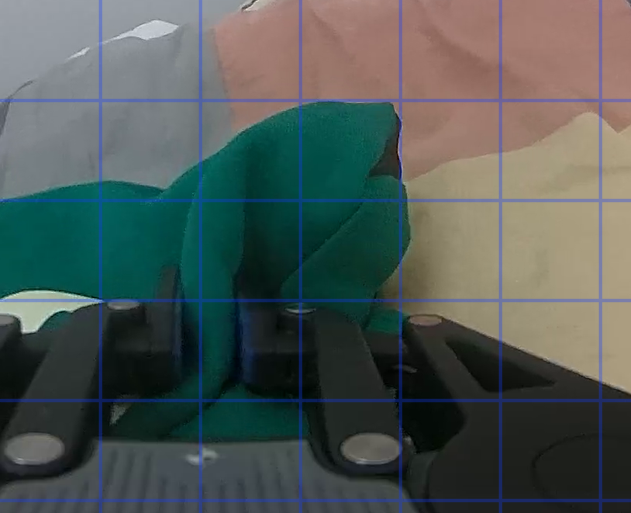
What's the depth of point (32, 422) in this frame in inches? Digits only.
2.4
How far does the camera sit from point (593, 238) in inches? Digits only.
7.2
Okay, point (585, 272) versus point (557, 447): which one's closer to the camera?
point (557, 447)
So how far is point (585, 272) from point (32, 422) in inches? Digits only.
6.7
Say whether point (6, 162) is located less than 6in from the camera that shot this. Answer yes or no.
no
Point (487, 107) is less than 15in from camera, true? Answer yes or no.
yes
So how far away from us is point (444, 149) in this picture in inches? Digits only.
9.1
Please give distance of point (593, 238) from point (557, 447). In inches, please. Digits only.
5.6
